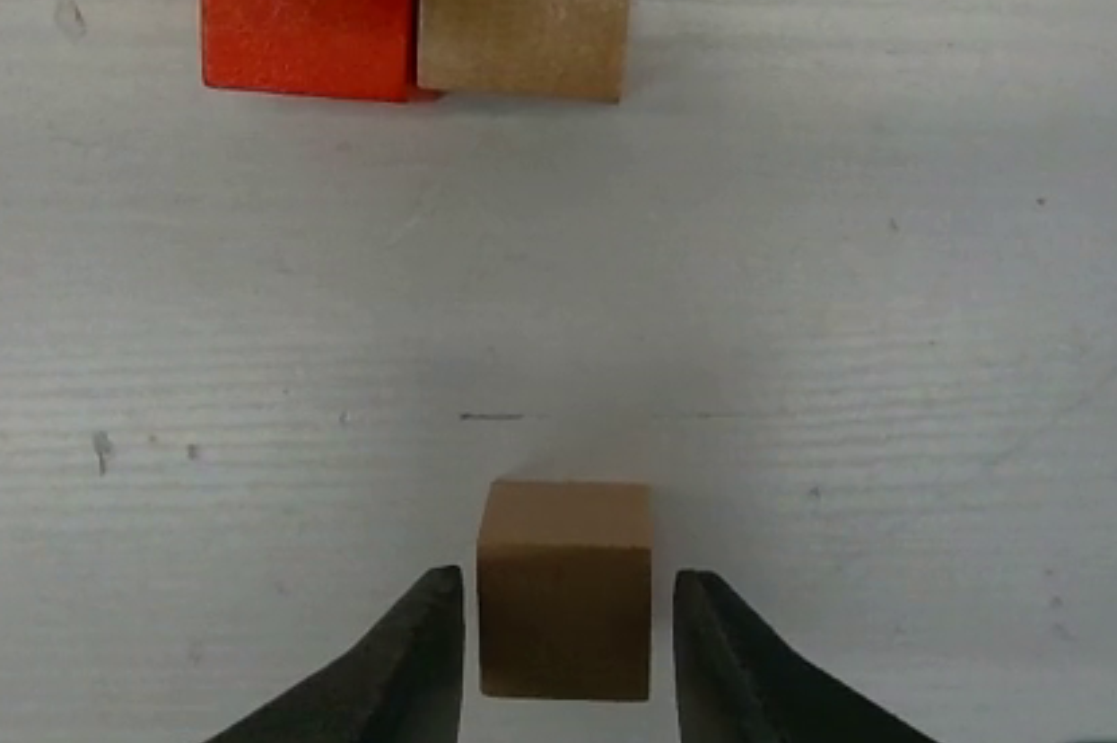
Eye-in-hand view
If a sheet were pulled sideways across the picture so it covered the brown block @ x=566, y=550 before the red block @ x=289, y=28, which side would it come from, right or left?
right
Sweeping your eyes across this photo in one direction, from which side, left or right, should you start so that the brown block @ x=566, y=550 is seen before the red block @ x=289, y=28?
right
